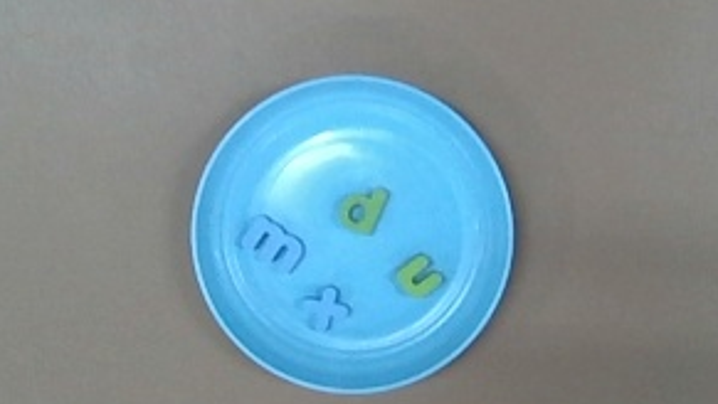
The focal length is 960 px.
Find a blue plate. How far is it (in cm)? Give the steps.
Location: (354, 227)
Endpoints: (193, 235), (511, 235)
Size in pixels = 511 - 193 = 318 px
Actual size: about 19.8 cm
Distance from the camera = focal length * actual size / size in pixels = 960 * 19.8 / 318 = 59.8 cm
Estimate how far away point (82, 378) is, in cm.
62.2
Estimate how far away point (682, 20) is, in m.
0.615
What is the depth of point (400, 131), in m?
0.608
